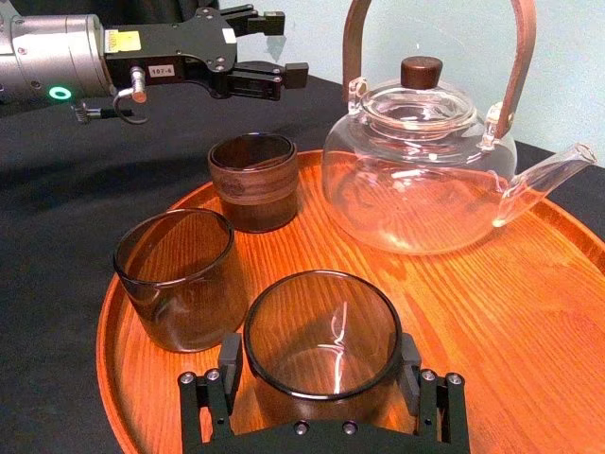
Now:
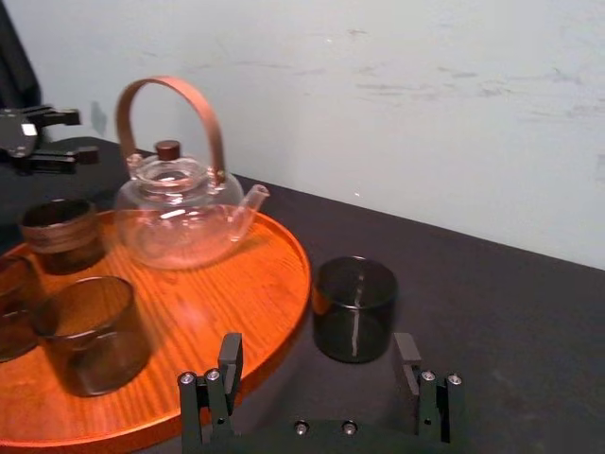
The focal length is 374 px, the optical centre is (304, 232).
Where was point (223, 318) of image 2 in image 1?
[494, 359]
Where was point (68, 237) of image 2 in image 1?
[264, 187]
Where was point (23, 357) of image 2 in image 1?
[211, 352]
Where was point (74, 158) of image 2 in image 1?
[281, 77]
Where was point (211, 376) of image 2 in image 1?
on the gripper
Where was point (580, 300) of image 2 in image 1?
out of view
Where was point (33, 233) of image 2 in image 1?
[224, 175]
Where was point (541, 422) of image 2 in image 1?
out of view
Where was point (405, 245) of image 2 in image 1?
out of view
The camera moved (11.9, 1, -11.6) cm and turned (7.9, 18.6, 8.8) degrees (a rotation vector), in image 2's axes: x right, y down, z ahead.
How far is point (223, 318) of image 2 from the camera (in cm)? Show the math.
In image 1: (494, 359)
Lens distortion: small
With the camera's turn undone = (494, 359) rotated by (-7.9, -18.6, -8.8) degrees = (384, 381)
Disparity in x = 384 − 223 = 161 px
Pixels from centre = 384 − 304 = 80 px
Depth = (focal length × move right − pixels from centre × move ahead) ÷ disparity = (374 × 11.9 − 80 × (-11.6)) ÷ 161 = (4450.6 − (-928)) ÷ 161 = 5378.6 ÷ 161 = 33.4 cm
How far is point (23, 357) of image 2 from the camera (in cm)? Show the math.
In image 1: (211, 352)
Lens distortion: small
With the camera's turn undone = (211, 352) rotated by (-7.9, -18.6, -8.8) degrees = (84, 462)
Disparity in y = 462 − 357 = 105 px
Pixels from centre = 462 − 232 = 230 px
Depth = (focal length × move down − pixels from centre × move ahead) ÷ disparity = (374 × 1 − 230 × (-11.6)) ÷ 105 = (374 − (-2668)) ÷ 105 = 3042 ÷ 105 = 29.0 cm
